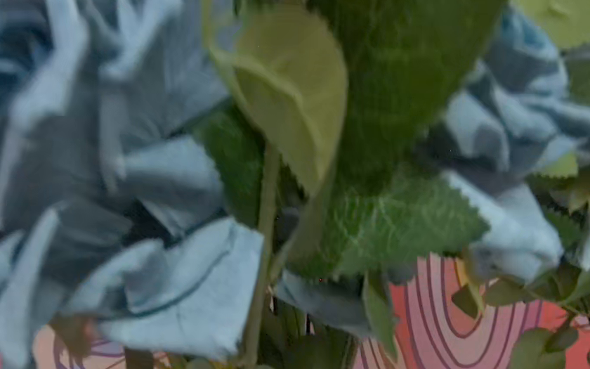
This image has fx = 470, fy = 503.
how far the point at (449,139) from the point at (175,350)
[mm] 67mm
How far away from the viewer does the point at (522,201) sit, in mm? 111mm
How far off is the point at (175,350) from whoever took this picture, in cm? 9.2cm
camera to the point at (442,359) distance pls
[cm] 53.7cm
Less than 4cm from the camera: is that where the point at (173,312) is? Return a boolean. False
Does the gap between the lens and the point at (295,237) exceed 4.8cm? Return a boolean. True
